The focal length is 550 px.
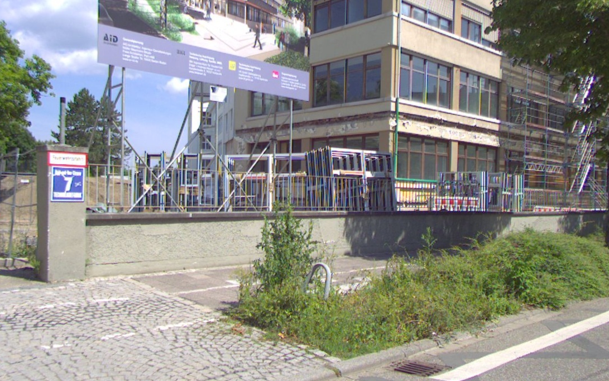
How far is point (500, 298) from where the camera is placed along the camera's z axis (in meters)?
8.05

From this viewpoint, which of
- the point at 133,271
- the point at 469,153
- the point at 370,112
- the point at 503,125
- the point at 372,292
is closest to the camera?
the point at 372,292

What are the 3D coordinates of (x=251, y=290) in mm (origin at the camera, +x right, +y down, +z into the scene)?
(-773, 1394, 7978)

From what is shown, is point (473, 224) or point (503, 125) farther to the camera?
point (503, 125)

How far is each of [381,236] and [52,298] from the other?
27.2 ft

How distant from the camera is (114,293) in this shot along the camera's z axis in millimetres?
7468

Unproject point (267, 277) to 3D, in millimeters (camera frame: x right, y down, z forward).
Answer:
(-458, 1022, 6738)

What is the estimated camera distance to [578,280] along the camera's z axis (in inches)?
366

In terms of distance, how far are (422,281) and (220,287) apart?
3.06 metres

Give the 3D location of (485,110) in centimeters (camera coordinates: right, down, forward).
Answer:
(1198, -505, 3800)

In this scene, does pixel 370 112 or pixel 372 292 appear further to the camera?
pixel 370 112

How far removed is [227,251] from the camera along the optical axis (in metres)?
10.2

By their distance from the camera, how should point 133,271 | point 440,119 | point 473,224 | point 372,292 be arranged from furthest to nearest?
1. point 440,119
2. point 473,224
3. point 133,271
4. point 372,292

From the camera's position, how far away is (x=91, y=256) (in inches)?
329

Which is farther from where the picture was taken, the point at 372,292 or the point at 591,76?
the point at 591,76

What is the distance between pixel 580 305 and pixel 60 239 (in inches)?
305

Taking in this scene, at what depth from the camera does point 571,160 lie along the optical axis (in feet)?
130

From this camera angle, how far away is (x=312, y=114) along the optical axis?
32600 mm

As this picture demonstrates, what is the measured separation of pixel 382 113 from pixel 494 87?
11.3 metres

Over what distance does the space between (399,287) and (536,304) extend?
261 cm

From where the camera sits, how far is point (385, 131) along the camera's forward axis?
94.7ft

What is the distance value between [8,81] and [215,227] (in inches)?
976

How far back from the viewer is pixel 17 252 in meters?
10.1
